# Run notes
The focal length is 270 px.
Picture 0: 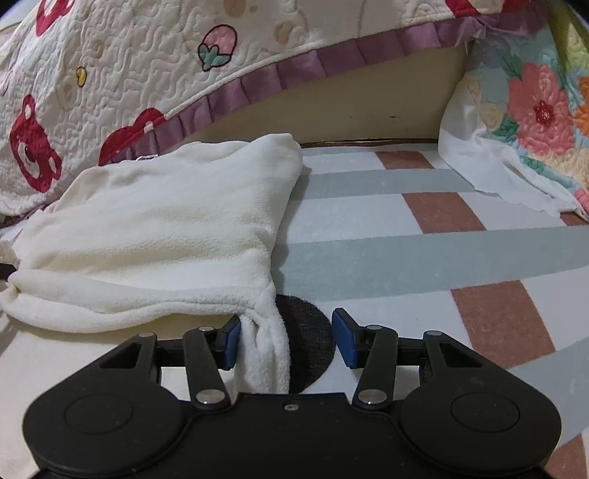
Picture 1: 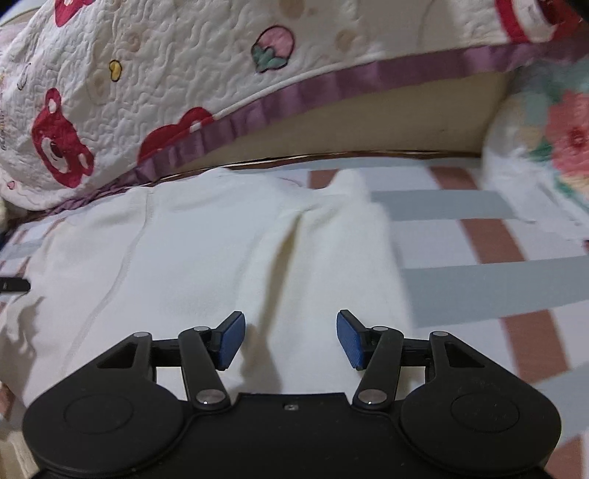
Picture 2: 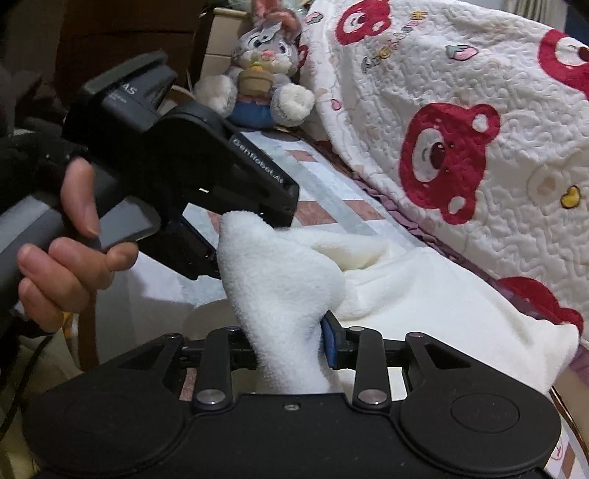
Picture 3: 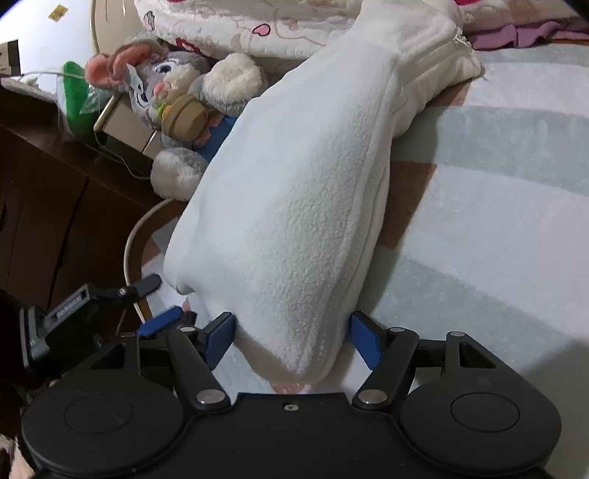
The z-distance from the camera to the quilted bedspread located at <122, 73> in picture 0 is 0.330 meters.
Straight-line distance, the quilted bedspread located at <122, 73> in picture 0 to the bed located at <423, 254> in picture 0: 0.523 meters.
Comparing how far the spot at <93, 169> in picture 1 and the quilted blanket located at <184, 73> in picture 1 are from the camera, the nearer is the quilted blanket located at <184, 73> in picture 1.
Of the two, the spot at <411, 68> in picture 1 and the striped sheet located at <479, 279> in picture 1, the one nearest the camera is the striped sheet located at <479, 279> in picture 1.
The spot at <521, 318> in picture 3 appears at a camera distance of 0.096 meters.
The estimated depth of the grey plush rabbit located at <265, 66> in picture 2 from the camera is 0.623 meters.
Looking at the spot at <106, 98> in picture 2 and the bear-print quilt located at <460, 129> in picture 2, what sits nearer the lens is the spot at <106, 98> in picture 2.
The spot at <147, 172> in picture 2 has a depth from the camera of 0.129 meters.
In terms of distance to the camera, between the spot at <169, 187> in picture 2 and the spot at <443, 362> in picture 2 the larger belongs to the spot at <169, 187> in picture 2.
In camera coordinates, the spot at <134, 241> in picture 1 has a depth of 0.290 meters.
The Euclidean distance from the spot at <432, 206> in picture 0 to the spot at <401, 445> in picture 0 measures 0.253 meters.
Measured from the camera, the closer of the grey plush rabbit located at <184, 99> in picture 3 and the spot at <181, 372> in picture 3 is the spot at <181, 372> in picture 3.
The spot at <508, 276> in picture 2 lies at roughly 0.360 meters from the camera.
